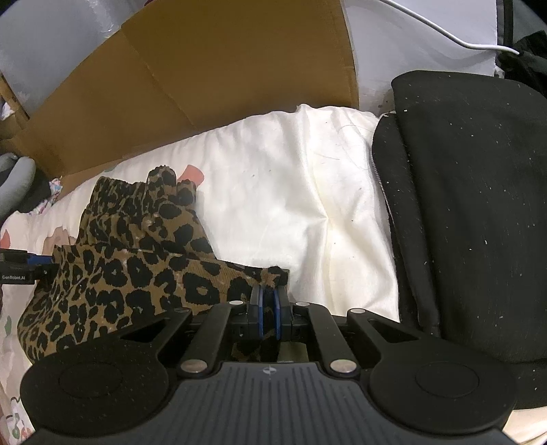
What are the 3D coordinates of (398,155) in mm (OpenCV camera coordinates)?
(101, -67, 184)

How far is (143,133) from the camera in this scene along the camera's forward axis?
1.209 ft

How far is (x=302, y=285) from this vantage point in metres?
0.172

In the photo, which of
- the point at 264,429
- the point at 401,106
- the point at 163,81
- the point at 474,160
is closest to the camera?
the point at 264,429

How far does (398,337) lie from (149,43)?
14.78 inches

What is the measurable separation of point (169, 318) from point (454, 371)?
0.092m

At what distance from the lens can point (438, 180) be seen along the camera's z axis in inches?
5.88

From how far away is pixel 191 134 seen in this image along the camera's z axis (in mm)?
361

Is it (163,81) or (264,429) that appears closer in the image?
(264,429)

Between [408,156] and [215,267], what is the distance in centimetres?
17.2

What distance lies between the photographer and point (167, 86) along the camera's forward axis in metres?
0.283

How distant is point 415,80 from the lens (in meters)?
0.211

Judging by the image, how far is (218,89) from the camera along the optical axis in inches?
11.19

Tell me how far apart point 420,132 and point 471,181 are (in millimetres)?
65

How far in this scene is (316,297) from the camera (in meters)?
0.162

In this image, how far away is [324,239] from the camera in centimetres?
18.5

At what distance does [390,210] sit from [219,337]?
15.3cm

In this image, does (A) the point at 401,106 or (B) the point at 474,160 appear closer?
(B) the point at 474,160

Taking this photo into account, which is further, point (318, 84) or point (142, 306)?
point (318, 84)

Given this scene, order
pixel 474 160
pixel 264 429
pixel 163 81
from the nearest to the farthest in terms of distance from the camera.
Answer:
pixel 264 429, pixel 474 160, pixel 163 81

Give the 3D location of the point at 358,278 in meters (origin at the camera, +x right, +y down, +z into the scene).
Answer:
(0.055, 0.028, 0.162)

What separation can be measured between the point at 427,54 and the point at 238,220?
0.301 m

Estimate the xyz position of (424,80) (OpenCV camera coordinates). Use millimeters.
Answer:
(165, -176, 206)
